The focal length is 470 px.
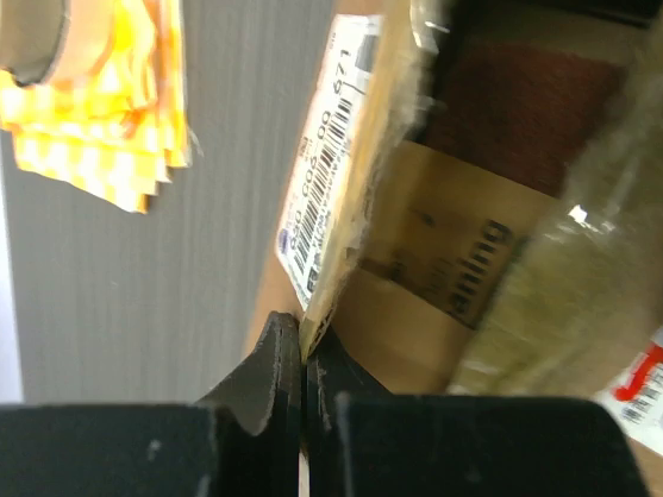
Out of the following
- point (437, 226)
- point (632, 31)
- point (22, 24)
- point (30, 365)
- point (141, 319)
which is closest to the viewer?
point (632, 31)

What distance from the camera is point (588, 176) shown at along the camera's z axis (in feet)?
0.387

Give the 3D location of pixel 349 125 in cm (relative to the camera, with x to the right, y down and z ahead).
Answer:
(0.4, -3.0, 11.7)

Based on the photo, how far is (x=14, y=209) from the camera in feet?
1.668

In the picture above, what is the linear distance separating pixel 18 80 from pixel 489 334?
1.238ft

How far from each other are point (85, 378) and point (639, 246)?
52.5cm

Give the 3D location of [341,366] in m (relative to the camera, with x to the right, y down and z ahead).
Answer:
(0.002, 0.024, 0.095)

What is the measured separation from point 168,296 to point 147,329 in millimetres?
51

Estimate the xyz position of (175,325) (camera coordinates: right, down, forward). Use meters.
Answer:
(-0.126, 0.062, 0.370)

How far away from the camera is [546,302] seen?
0.394ft

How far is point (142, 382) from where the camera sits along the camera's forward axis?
1.372 feet

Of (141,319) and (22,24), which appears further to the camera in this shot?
(141,319)

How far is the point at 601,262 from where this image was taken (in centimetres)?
11.2

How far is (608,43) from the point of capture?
13.3 centimetres

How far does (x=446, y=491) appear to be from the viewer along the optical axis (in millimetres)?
30

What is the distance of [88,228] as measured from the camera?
16.59 inches

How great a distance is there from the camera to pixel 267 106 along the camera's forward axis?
0.277 meters

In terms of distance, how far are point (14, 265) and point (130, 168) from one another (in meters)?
0.306

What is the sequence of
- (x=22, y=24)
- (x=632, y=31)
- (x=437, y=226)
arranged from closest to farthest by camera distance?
(x=632, y=31)
(x=437, y=226)
(x=22, y=24)

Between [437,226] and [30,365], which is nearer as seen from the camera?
[437,226]

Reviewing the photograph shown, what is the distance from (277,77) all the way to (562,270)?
203 millimetres

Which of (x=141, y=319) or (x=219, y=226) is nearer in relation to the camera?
(x=219, y=226)

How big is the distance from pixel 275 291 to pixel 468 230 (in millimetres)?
68
